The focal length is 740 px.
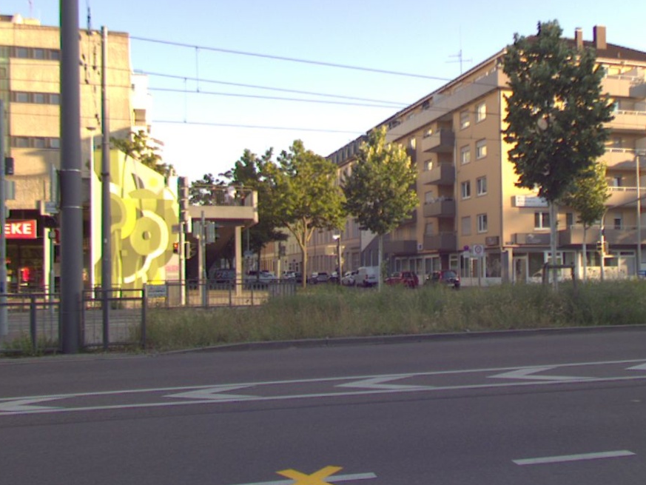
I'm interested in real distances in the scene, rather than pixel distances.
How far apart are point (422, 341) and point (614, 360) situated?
3.50 metres

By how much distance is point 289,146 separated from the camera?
1919 inches

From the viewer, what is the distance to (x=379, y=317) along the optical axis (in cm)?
1471

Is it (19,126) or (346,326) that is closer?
(346,326)

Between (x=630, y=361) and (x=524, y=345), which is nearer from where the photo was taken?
(x=630, y=361)

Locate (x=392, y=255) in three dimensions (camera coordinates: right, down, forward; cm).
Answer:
(705, 124, 7356)

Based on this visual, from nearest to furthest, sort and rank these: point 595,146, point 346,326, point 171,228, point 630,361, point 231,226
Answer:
1. point 630,361
2. point 346,326
3. point 595,146
4. point 171,228
5. point 231,226

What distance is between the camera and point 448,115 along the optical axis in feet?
201

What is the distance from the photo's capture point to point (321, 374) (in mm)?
9314

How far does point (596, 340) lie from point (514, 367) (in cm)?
357

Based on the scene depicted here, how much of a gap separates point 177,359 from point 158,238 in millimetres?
33052

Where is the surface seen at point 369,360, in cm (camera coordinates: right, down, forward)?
(67, 162, 1036)

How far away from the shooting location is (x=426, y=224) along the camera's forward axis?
65490 millimetres

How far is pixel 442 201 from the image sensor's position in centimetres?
5989

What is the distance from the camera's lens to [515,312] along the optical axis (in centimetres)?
1463

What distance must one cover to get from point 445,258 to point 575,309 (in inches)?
1920

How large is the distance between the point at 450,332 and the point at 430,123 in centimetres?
5283

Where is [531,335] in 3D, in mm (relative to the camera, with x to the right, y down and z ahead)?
(3733, 1624, 12934)

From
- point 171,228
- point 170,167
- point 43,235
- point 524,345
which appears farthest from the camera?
point 170,167

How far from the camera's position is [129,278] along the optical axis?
4274 cm

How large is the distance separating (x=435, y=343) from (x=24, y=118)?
56334 millimetres

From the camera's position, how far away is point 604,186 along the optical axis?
29.2 metres

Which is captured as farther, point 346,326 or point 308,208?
point 308,208
